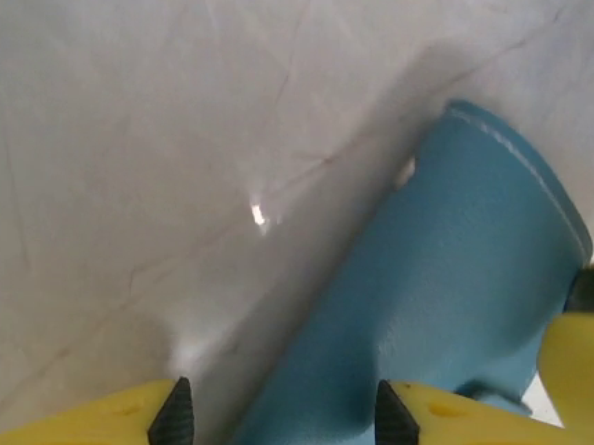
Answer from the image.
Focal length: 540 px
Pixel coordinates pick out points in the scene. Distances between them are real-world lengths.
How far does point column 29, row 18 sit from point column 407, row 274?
0.066 meters
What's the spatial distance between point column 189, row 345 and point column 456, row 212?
0.052 meters
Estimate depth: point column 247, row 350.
0.104 meters
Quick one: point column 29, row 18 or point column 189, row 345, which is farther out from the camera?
point column 189, row 345
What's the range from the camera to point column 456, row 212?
0.092 meters
